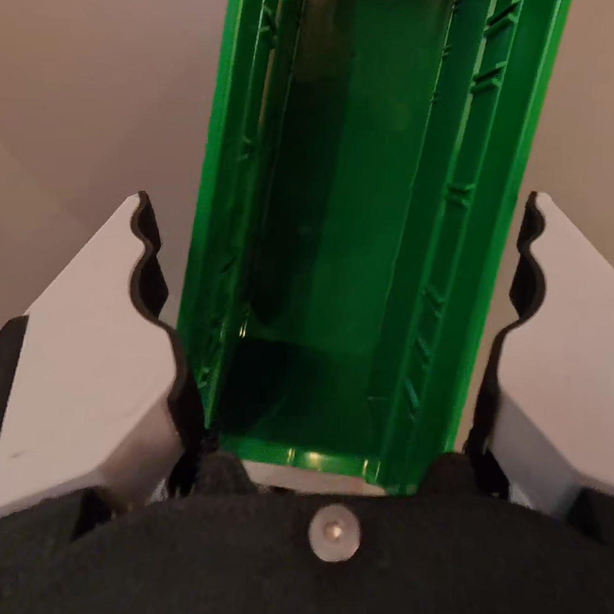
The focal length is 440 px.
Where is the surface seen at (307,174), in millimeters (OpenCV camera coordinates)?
(1, -73, 226)

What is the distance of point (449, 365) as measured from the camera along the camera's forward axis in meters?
0.169

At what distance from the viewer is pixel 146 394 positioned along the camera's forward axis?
0.243 ft

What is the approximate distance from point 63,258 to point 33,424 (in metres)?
0.302

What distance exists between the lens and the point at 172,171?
31.1cm

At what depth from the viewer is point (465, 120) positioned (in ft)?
0.572

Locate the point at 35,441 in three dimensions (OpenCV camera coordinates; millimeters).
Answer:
(-37, 17, 70)

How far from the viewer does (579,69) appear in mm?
274

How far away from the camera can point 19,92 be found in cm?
29.6

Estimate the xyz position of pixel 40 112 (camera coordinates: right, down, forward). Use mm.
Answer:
(-183, -137, 300)

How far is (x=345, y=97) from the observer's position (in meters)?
0.211

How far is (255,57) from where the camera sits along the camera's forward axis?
160mm

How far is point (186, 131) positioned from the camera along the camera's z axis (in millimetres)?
301

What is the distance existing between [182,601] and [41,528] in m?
0.022
